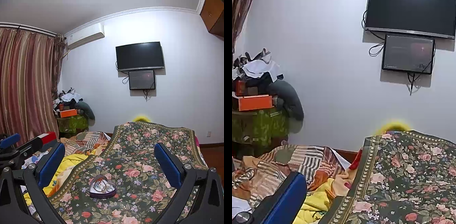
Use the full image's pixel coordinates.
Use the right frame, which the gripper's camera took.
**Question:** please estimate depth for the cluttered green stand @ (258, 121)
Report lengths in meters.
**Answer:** 1.52

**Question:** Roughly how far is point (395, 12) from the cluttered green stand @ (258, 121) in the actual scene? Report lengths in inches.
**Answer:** 54

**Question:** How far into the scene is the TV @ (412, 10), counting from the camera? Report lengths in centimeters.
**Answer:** 143

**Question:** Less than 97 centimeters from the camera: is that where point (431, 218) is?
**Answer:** yes

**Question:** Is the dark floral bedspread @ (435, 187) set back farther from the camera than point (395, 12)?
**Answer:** no

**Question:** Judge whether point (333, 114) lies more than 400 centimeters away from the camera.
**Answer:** no

